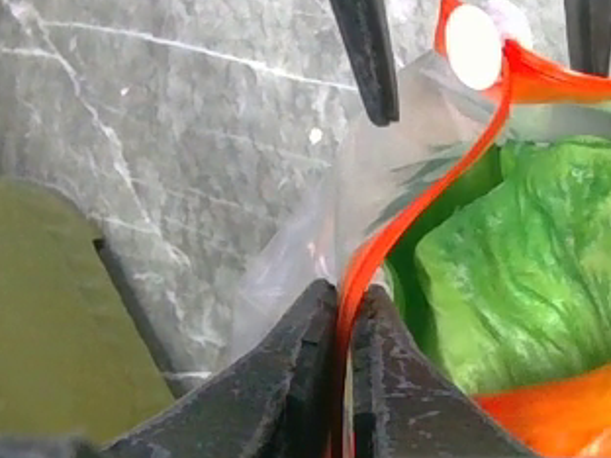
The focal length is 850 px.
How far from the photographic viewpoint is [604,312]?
0.177 m

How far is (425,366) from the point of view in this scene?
0.342 feet

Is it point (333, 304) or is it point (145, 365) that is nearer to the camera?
point (333, 304)

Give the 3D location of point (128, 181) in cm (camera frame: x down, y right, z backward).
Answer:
(-2.7, -9.8, -48.7)

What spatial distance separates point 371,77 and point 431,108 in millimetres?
15

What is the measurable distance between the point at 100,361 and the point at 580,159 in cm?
26.6

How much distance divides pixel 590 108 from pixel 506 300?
4.7 centimetres

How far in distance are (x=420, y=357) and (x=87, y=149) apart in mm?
426

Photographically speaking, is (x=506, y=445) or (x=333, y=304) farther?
(x=333, y=304)

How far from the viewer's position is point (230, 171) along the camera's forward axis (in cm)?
45.4

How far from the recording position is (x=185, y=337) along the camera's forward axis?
1.488ft

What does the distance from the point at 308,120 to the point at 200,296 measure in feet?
0.355

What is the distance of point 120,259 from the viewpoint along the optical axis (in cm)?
48.1

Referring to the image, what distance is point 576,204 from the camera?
0.600 ft

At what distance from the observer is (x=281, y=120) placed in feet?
1.455

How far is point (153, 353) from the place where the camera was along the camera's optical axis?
0.461 m

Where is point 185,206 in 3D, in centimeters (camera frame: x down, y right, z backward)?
(-1.2, -6.4, -46.5)

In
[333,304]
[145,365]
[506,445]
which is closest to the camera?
[506,445]

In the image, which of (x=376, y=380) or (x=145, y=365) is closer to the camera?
(x=376, y=380)

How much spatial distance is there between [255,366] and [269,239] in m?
0.331

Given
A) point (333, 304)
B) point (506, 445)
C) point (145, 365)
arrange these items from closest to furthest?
1. point (506, 445)
2. point (333, 304)
3. point (145, 365)

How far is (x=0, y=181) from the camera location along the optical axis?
0.434 meters

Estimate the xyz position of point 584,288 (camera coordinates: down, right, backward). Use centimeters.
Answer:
(1.3, 6.1, -17.9)
